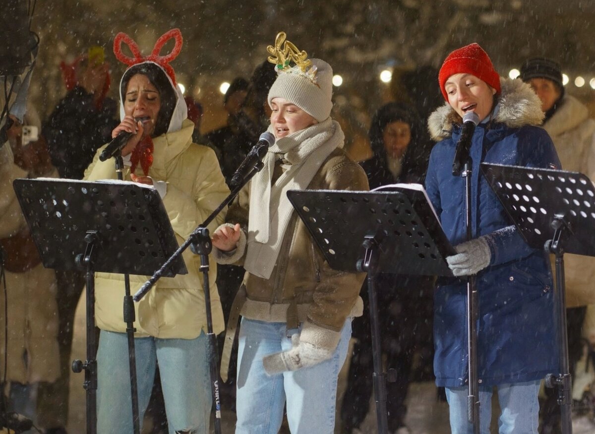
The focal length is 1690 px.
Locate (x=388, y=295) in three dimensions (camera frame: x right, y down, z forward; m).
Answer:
(0.46, 0.40, 8.48)

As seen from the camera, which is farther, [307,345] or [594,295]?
[594,295]

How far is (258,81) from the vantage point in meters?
8.59

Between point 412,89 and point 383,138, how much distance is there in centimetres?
29

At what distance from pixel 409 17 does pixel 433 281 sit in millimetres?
1338

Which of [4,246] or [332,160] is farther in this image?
[4,246]

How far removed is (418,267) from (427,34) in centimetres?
367

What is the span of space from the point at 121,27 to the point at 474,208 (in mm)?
3354

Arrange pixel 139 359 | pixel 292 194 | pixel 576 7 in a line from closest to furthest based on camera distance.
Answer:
pixel 292 194 → pixel 139 359 → pixel 576 7

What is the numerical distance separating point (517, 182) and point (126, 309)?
4.98ft

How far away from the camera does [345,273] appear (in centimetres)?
556

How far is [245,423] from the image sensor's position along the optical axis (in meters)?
5.66

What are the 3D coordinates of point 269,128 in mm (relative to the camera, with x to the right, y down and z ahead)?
(-98, -315, 5988)

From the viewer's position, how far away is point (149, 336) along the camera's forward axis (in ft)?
21.4

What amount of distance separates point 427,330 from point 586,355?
807 millimetres

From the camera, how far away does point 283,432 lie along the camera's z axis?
875 cm

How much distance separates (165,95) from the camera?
683 centimetres

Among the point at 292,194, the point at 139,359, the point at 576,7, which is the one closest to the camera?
the point at 292,194

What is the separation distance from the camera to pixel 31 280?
8.65m

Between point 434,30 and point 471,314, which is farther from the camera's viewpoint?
point 434,30

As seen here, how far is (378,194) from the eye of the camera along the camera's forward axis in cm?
468

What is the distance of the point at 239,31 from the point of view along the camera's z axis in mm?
8656

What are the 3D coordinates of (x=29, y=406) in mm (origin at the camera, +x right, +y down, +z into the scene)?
(-1383, 979, 8734)
